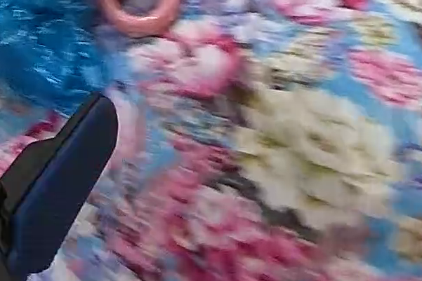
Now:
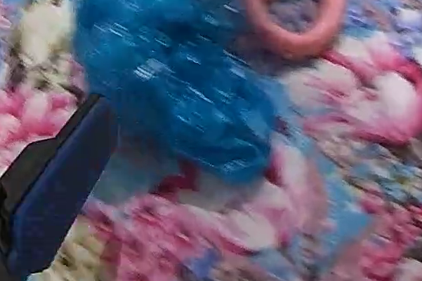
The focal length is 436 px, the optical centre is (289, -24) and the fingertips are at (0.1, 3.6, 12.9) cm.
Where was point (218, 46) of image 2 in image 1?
[71, 23]
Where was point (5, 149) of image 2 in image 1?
out of view
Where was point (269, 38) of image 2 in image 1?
[117, 21]
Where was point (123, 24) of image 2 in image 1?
[3, 8]
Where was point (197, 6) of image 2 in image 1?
out of view
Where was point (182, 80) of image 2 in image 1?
[42, 46]
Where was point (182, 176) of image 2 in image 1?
[47, 122]
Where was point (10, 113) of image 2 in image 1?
out of view
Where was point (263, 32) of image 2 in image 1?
[113, 17]
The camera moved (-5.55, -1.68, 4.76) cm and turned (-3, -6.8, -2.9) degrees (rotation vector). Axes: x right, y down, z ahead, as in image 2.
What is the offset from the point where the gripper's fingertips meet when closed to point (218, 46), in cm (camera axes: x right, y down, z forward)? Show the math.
In image 1: (71, 23)
Lens distortion: too large to triangulate
Depth by eye ≈ 14.6 cm
Right of the camera = (x − centre x) × depth / focal length = (218 − 289) × 14.6 / 436 = -2.4 cm
Down from the camera = (y − centre y) × depth / focal length = (46 − (-24)) × 14.6 / 436 = 2.3 cm
Offset = (right, down, depth) − fingertips = (-2.4, 2.3, 14.6) − (0.1, 3.6, 12.9) = (-2.5, -1.3, 1.7) cm
Between the fingers? no
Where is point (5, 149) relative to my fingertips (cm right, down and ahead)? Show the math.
In image 1: out of view, so can't triangulate
Depth by eye ≈ 13.7 cm
Right of the camera ≈ -11.4 cm
Down from the camera ≈ 7.0 cm
Offset = (right, down, depth) − fingertips = (-11.4, 7.0, 13.7) − (0.1, 3.6, 12.9) = (-11.5, 3.4, 0.8) cm
Between the fingers? no
